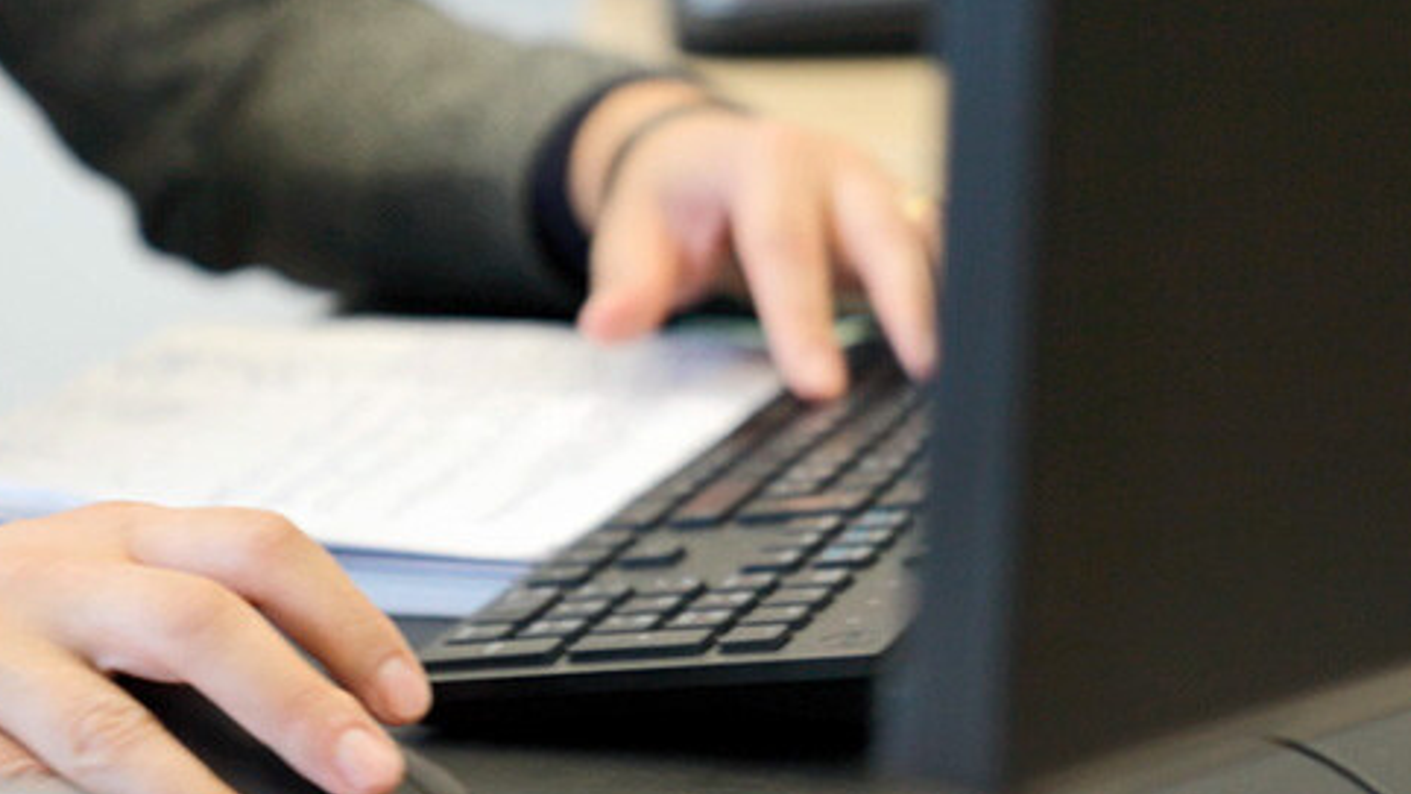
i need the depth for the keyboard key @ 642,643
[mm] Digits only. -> 1069
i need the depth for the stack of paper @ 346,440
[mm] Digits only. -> 1297
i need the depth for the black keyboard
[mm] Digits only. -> 1131
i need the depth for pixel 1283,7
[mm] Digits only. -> 786
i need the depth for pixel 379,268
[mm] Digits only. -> 1623
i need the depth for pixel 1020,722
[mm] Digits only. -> 760
